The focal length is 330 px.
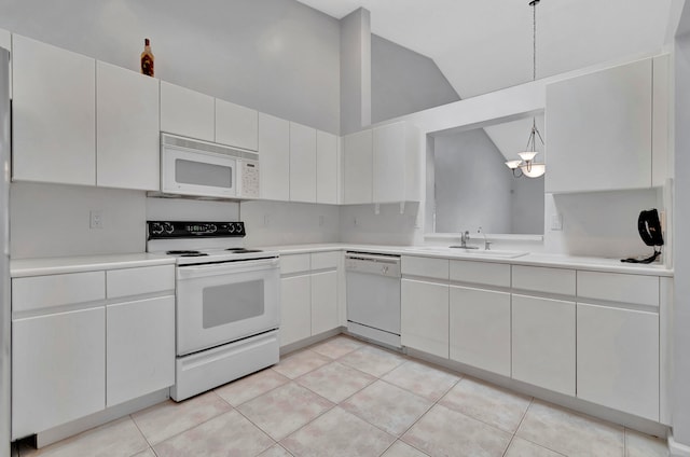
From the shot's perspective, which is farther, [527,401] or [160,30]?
[160,30]

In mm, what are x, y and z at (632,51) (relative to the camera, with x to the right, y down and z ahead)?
(3644, -2250, 4176)

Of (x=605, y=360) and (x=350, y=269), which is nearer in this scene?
(x=605, y=360)

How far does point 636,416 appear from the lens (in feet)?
5.96

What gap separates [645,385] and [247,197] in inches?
114

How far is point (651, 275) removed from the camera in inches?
68.3

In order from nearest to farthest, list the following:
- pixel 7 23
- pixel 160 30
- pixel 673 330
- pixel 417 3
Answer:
1. pixel 673 330
2. pixel 7 23
3. pixel 160 30
4. pixel 417 3

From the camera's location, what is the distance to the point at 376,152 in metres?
3.41

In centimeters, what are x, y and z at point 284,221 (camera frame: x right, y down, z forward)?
(-66, -8, 354)

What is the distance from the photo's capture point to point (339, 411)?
6.66ft

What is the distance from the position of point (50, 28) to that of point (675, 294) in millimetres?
4018

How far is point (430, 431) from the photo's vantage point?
6.00 feet

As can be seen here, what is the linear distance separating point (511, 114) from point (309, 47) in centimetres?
238

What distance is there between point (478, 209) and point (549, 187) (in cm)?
298

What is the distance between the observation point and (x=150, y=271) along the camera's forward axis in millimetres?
2004

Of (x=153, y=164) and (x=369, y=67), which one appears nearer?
(x=153, y=164)

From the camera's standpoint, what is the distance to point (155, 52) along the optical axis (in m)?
2.66

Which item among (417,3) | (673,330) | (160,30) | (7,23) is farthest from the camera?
(417,3)

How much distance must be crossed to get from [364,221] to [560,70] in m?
3.61

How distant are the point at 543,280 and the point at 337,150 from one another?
246cm

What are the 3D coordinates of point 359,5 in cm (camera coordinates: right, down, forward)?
(17, -257, 380)

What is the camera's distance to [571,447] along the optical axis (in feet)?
5.54

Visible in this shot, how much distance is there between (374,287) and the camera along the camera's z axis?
303 centimetres
